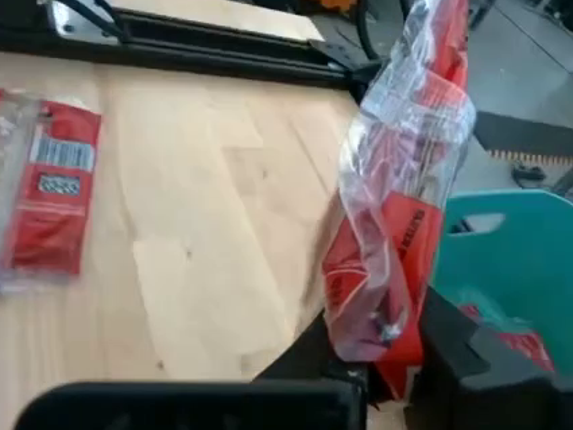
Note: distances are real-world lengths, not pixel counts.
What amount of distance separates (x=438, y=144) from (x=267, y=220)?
0.942ft

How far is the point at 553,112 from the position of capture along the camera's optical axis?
322.1 cm

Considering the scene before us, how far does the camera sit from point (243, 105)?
0.454 metres

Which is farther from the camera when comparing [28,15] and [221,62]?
[221,62]

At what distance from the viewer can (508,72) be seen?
3.418 metres

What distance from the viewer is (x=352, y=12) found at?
8.753 feet

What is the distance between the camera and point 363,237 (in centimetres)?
7.6

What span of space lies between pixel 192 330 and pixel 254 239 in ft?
0.301

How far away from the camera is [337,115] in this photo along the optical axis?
50.6cm

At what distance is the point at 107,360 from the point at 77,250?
0.074 m

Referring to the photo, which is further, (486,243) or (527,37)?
(527,37)

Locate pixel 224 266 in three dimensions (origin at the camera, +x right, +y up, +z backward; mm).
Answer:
(-44, -37, -320)

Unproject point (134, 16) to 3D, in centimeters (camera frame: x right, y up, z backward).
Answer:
(-15.0, 19.7, -44.8)

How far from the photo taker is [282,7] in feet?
8.176

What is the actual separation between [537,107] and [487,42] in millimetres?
897

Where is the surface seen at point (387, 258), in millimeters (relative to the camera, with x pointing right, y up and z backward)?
(17, -7, -73)

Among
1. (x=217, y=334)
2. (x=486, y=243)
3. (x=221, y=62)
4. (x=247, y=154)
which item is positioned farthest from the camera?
(x=221, y=62)

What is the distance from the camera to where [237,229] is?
1.135 ft

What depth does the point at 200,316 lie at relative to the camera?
0.289 metres

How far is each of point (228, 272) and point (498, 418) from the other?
28.2cm

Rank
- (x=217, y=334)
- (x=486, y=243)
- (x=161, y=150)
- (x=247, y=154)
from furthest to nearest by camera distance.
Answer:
(x=247, y=154), (x=161, y=150), (x=486, y=243), (x=217, y=334)

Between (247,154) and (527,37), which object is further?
(527,37)

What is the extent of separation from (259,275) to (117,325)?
0.328 feet
